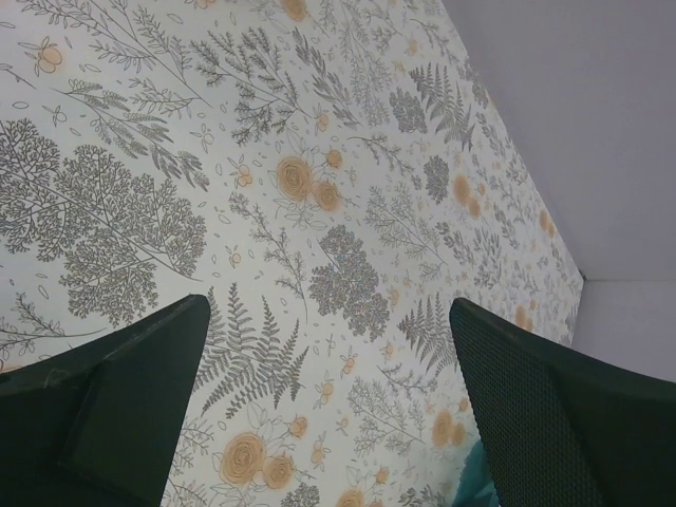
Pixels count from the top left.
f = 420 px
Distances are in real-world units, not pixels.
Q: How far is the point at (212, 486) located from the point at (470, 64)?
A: ~60.7 cm
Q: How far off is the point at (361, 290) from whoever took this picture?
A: Somewhere near 42.5 cm.
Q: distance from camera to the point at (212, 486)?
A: Its depth is about 30.9 cm.
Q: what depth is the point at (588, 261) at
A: Roughly 87.7 cm from the viewpoint.
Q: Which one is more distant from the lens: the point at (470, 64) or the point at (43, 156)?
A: The point at (470, 64) lies farther out.
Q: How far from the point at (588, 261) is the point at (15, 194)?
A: Around 97.7 cm, point to point.
